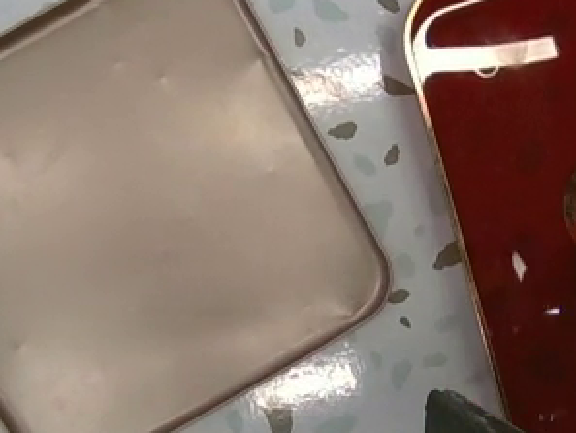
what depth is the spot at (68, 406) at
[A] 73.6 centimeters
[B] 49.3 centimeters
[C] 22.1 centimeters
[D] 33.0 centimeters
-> [D] 33.0 centimeters
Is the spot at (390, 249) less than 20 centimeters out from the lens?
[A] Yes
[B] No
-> [B] No
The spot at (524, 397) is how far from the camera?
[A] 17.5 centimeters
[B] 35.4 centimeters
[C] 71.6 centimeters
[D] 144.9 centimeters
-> [B] 35.4 centimeters
